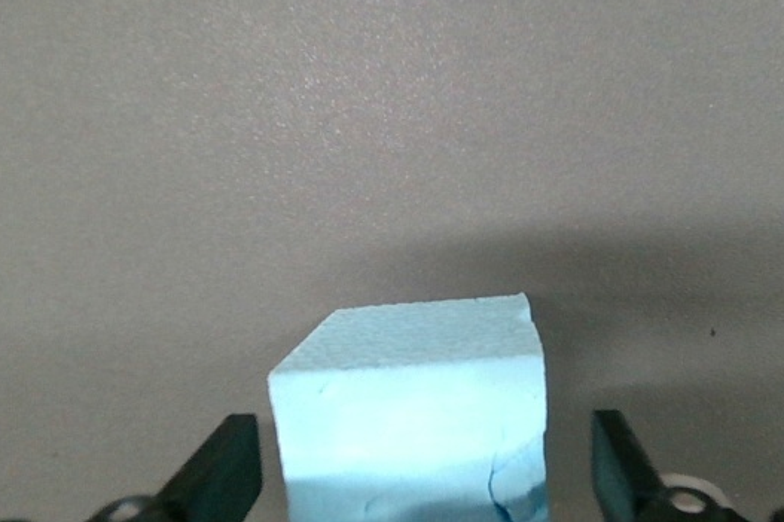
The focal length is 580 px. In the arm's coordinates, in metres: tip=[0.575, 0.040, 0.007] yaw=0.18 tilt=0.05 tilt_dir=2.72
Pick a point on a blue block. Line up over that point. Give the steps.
Blue block: at (415, 451)
Spot straight below the gripper: (428, 450)
Offset right in the image ≈ 0.003 m
Offset up in the image ≈ 0.021 m
Image right, in the arm's axes = (cos(yaw), sin(yaw)) = (cos(0.18), sin(0.18)) = (0.984, 0.179)
Image up, in the arm's axes = (-sin(yaw), cos(yaw)) = (-0.179, 0.984)
Move = offset right × image right + offset up × image up = 0.003 × (0.984, 0.179) + 0.021 × (-0.179, 0.984) = (-0.001, 0.021) m
Target = tip + move = (0.575, 0.040) + (-0.001, 0.021) = (0.574, 0.061) m
Distance to move = √((-0.001)² + 0.021²) = 0.021 m
Lined up to begin with (within 0.02 m)? 0.021 ≥ 0.02, so no
